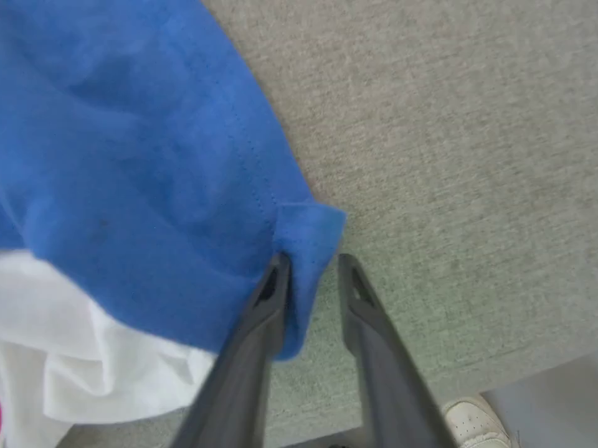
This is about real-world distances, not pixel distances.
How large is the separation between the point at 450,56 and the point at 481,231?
0.06 metres

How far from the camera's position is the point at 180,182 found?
0.10 metres

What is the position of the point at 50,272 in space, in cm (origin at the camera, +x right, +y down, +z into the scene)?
(-7.7, 1.5, 9.7)

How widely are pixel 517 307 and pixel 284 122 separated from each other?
105 mm

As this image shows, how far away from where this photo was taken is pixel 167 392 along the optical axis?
100mm

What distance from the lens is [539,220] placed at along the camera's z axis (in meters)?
0.10

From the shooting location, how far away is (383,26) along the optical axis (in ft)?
0.36

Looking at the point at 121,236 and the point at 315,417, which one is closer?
the point at 121,236

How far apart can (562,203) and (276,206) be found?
10.0 cm

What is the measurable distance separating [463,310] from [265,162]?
0.281 ft

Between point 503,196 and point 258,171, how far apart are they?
85 mm

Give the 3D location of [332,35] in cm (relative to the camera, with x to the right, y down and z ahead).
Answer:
(1.2, -6.9, 11.0)

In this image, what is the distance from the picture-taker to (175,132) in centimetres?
10.4

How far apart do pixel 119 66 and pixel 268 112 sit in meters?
0.05

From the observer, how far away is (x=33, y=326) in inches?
3.74

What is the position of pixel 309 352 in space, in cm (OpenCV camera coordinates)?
(0.4, 4.6, 10.9)

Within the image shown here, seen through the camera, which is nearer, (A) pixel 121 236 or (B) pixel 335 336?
(A) pixel 121 236

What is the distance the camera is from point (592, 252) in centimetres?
10.1

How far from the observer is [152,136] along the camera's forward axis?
103 mm

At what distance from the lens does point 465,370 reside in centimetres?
10.6
